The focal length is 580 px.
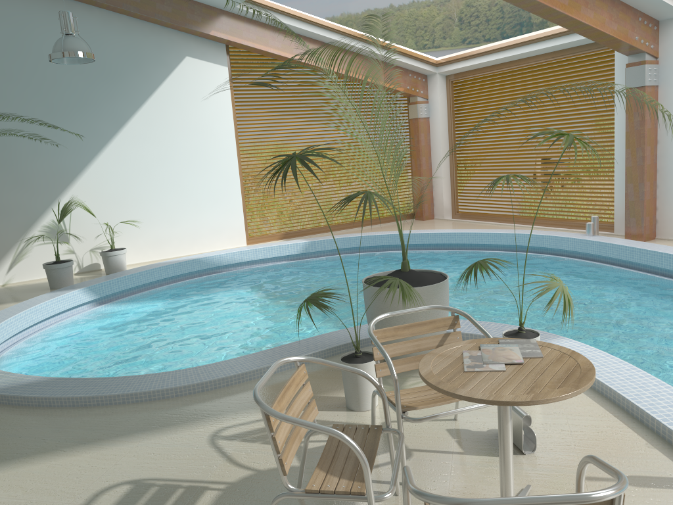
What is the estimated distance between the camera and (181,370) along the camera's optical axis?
177 inches

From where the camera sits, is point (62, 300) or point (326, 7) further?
point (326, 7)

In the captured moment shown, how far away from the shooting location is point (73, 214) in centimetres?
939

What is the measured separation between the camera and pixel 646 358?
4877 millimetres

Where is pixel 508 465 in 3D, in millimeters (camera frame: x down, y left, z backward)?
(899, -727, -2465)

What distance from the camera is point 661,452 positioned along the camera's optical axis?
2.98m

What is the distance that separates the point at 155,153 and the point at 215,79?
5.60ft

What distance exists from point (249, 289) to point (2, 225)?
155 inches

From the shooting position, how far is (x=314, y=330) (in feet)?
20.9

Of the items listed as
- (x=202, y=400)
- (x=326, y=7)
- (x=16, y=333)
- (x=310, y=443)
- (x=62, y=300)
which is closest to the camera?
(x=310, y=443)

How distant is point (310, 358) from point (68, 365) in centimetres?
407

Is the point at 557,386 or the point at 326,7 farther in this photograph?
the point at 326,7

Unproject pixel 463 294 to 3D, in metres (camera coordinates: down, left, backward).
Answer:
(0.53, -1.59, -7.33)

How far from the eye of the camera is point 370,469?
2.38 m

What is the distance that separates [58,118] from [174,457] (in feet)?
24.6

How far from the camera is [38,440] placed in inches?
144

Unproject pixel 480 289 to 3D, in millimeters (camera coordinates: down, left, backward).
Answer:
(479, -1853, -7522)

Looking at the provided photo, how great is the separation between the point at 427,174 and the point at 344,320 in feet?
22.1

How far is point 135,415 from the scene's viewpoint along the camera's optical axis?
3938 millimetres

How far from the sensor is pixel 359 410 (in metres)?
3.72

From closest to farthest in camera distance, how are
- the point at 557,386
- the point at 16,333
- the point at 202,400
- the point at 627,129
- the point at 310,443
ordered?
the point at 557,386 < the point at 310,443 < the point at 202,400 < the point at 16,333 < the point at 627,129

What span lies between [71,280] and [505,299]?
610 cm

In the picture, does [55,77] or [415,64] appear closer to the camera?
[55,77]
